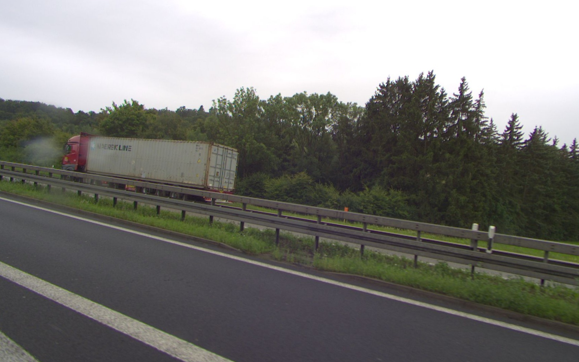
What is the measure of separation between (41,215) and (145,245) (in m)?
5.28

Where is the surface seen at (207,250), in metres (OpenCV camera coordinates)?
(-2.00, 1.63, 8.69)

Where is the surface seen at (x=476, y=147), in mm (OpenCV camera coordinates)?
(23865, -4102, 44040)

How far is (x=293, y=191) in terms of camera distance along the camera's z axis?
145 feet

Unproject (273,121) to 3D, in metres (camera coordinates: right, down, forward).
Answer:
(-2.39, -8.46, 53.53)

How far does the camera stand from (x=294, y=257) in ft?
28.3

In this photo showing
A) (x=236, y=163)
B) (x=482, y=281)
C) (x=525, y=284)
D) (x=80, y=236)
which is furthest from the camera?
(x=236, y=163)

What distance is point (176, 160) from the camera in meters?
21.7

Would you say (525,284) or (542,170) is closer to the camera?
(525,284)

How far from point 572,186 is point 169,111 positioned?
57.2 m

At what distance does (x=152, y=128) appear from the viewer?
129 ft

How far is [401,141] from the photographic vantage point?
44597mm

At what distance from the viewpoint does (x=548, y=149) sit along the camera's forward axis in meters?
47.2

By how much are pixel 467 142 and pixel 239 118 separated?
3178 cm

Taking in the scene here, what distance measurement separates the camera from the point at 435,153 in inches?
1757

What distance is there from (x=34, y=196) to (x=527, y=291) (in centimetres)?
1825

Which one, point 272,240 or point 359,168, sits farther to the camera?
point 359,168

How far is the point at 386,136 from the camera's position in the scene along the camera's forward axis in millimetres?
49522

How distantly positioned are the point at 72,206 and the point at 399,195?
34.9 metres

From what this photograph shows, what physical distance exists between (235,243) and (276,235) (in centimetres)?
135

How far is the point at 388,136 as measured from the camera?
164 ft

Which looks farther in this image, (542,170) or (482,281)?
(542,170)

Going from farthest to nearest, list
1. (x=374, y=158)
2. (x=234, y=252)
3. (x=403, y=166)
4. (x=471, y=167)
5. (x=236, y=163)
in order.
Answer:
(x=374, y=158) > (x=403, y=166) > (x=471, y=167) > (x=236, y=163) > (x=234, y=252)
